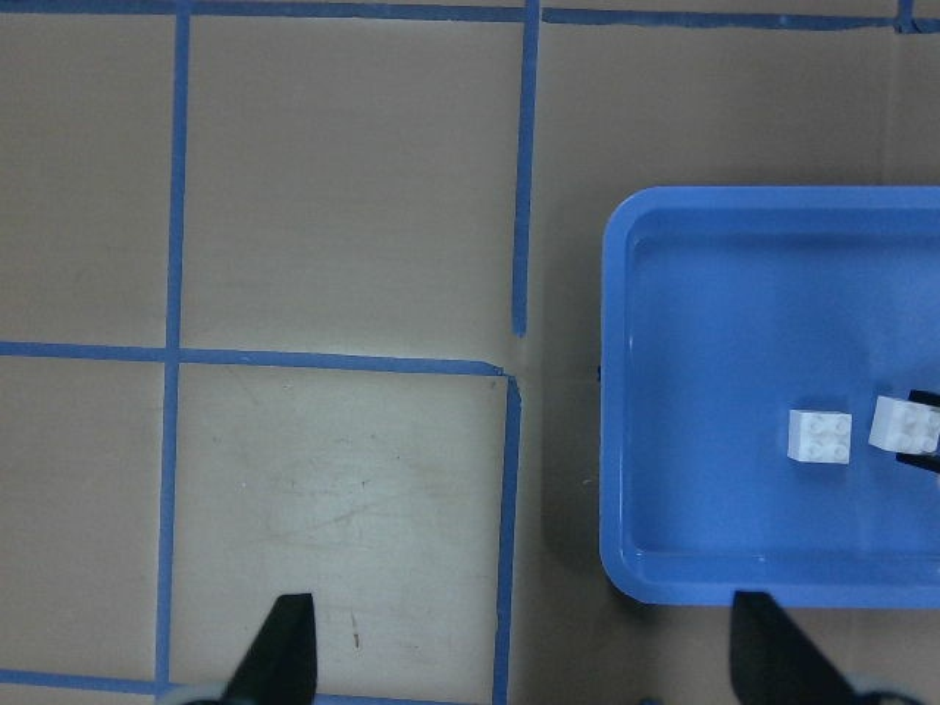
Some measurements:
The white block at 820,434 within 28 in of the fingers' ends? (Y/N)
Y
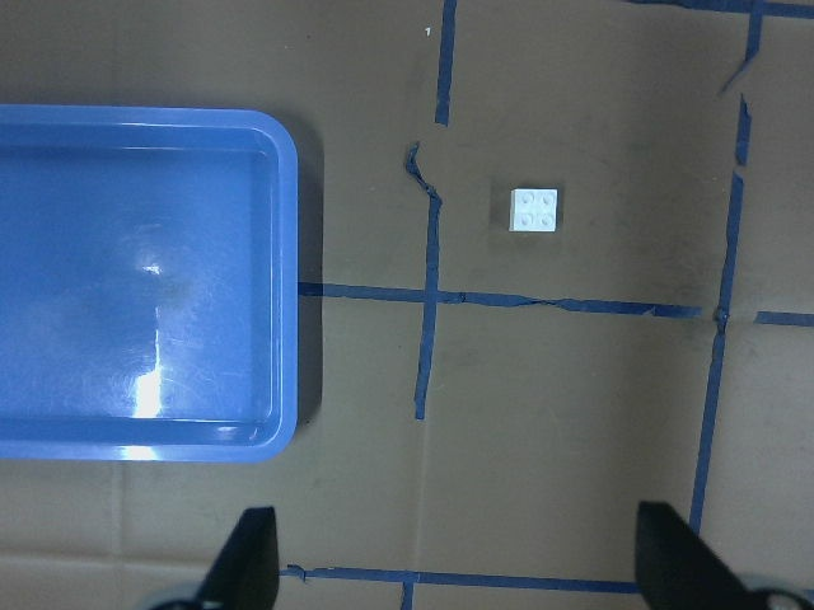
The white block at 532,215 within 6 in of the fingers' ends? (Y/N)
N
